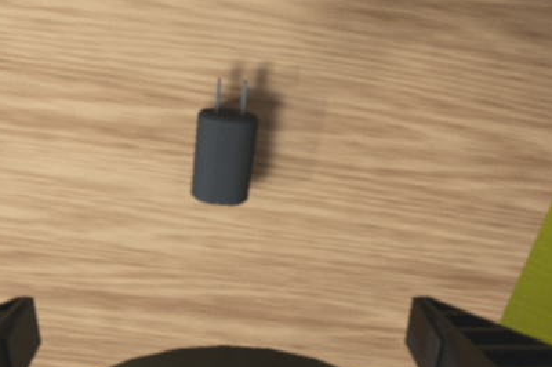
**Question:** to point at the plug at (224, 153) how must the gripper move in left right and up down
**Answer:** Right by 0.0 in, up by 0.4 in.

**Question:** Does the end effector need a leftward or rightward shift to align with the spot at (272, 280)?
**Answer:** Right.

**Question:** From where the fingers are now, what move reaches the spot at (453, 151)? Give all three directions.
**Answer:** Right by 4.9 in, up by 0.1 in, forward by 5.6 in.

**Question:** how far ahead of the gripper tips is the plug at (224, 153) along its axis
**Answer:** Roughly 4.5 in.

**Question:** Distance from the jaw tips to the spot at (272, 280) along the approach axis?
**Answer:** Roughly 5.5 in.

